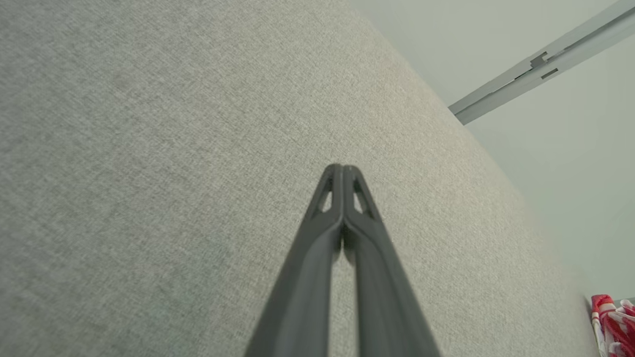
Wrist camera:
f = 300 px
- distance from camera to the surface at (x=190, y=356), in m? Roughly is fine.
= 0.12
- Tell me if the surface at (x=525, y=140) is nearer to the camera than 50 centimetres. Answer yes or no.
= No
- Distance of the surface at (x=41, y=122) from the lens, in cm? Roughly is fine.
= 11
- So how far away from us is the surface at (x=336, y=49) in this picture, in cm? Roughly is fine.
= 26
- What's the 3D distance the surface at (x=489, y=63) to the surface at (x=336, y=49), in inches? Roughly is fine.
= 21
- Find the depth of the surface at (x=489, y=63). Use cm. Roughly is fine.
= 62
